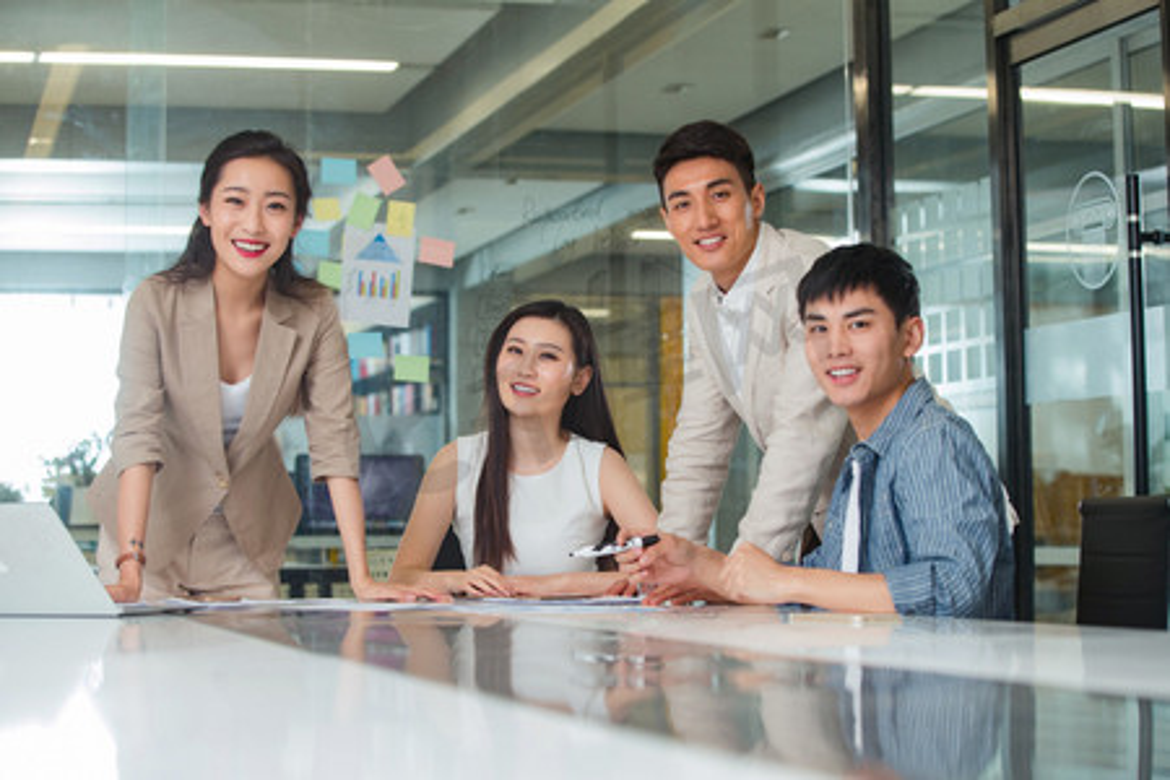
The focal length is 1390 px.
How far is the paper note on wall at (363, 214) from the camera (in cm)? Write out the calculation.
Edges: (369, 195), (358, 228)
True span: about 10.2 cm
Span in pixels = sqrt((369 - 358)^2 + (228 - 195)^2) = 35 px
Distance = focal length * true span / span in pixels = 1390 * 10.2 / 35 = 405.1 cm
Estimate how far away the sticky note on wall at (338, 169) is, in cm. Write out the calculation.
Edges: (319, 171), (357, 171)
True span: about 11.2 cm
Span in pixels = 357 - 319 = 38 px
Distance = focal length * true span / span in pixels = 1390 * 11.2 / 38 = 409.7 cm
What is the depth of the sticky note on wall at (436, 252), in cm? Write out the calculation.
Edges: (417, 252), (455, 252)
True span: about 11.3 cm
Span in pixels = 455 - 417 = 38 px
Distance = focal length * true span / span in pixels = 1390 * 11.3 / 38 = 413.3 cm
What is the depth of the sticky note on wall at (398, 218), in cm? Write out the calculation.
Edges: (400, 200), (400, 236)
True span: about 10.6 cm
Span in pixels = 236 - 200 = 36 px
Distance = focal length * true span / span in pixels = 1390 * 10.6 / 36 = 409.3 cm
